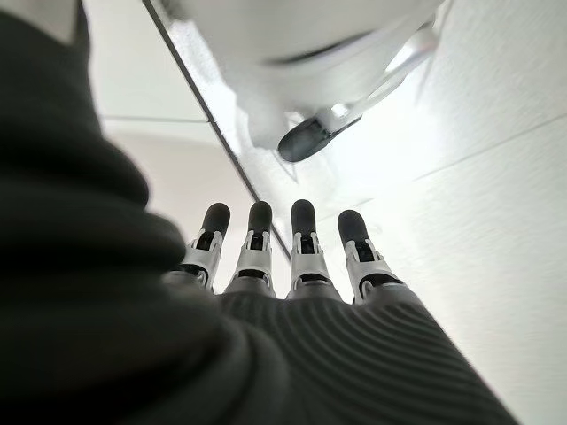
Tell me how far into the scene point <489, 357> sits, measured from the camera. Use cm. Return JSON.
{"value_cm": 57.9}
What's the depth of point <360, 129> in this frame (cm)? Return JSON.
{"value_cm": 52.5}
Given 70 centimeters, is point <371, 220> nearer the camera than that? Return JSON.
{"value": true}
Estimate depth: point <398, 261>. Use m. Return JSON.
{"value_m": 0.575}
